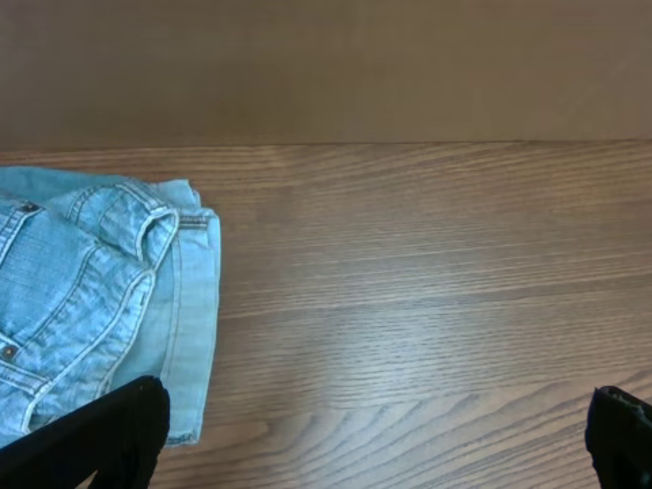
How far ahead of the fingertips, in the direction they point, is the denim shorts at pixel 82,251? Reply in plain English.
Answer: In the gripper's forward direction, the gap from the tips to the denim shorts at pixel 82,251 measures 0.217 m.
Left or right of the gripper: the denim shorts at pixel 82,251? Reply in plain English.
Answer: The denim shorts at pixel 82,251 is positioned to the gripper's left.
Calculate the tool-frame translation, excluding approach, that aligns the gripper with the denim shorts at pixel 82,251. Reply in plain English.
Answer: The alignment correction needed for the denim shorts at pixel 82,251 in the end effector's frame is 0.220 m left and 0.074 m down.
